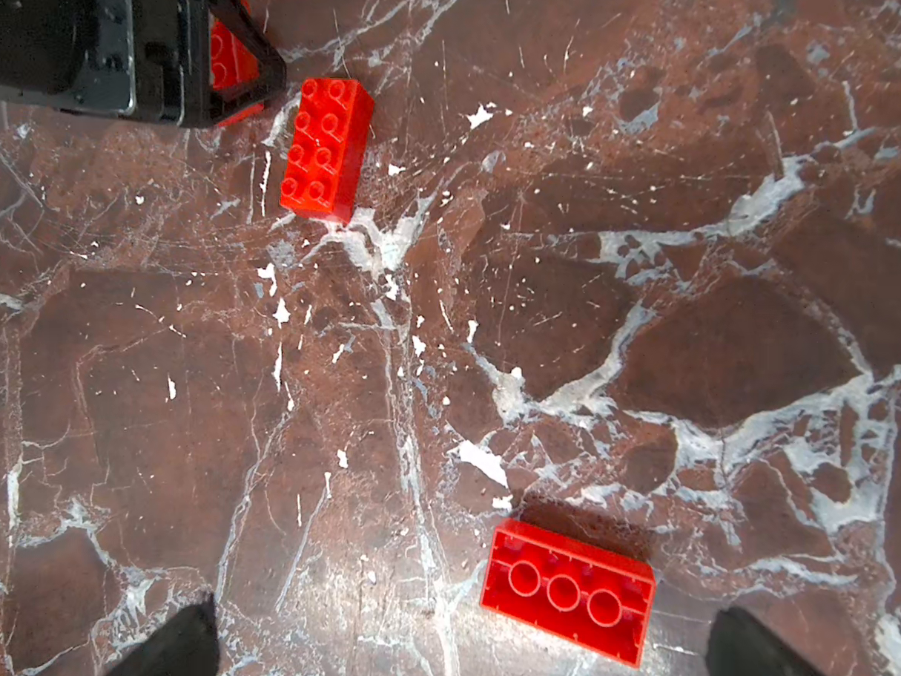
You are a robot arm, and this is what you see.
Using only one horizontal arrow key, which one, left or right, walks a crosshair from the studs-up red brick near (329,150) onto the upturned red brick near (568,594)?
right
Quick one, camera's view: which side of the studs-up red brick near (329,150) is closer to the gripper, right or left?
right
